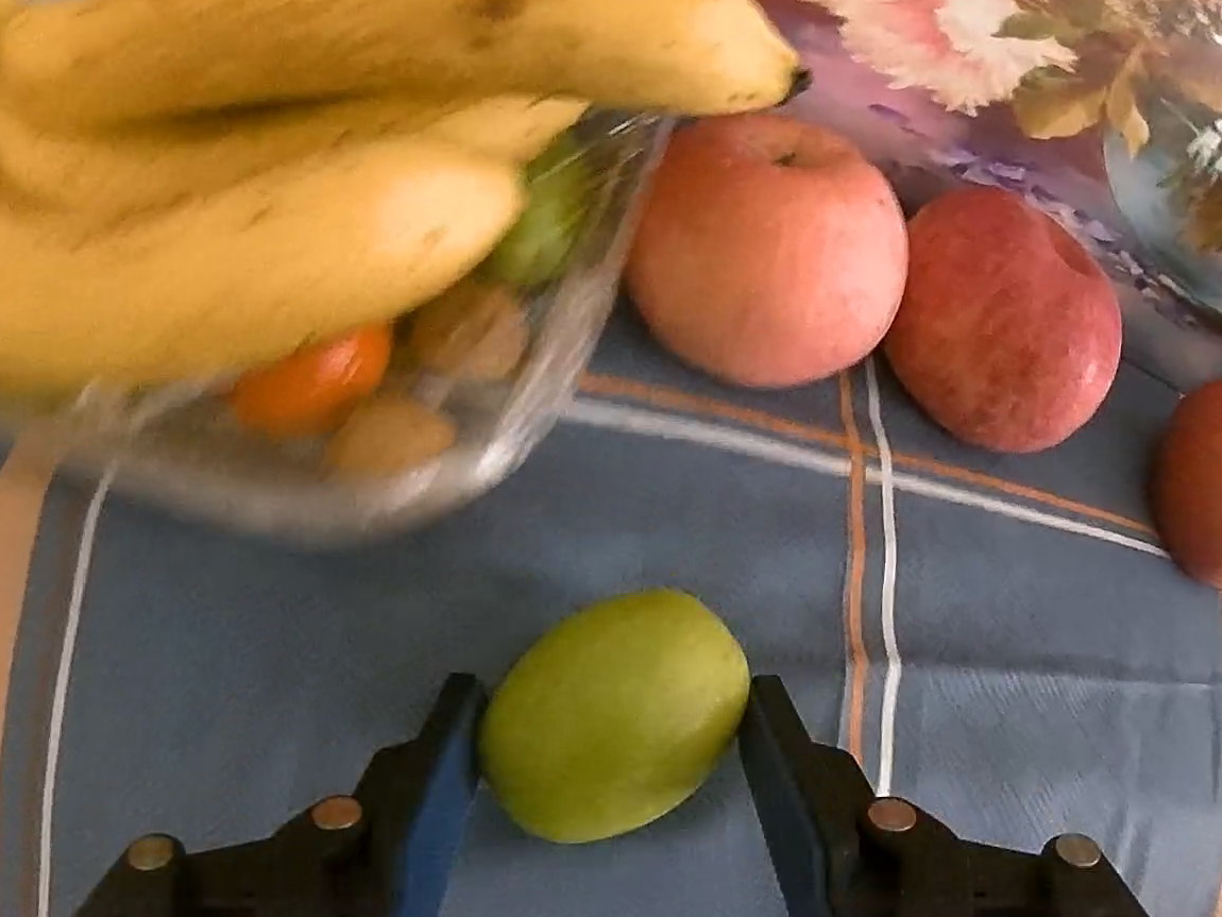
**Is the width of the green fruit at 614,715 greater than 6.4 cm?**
No.

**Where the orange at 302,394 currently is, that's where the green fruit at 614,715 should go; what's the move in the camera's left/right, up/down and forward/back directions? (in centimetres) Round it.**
Left by 6 cm; up by 6 cm; forward by 3 cm.

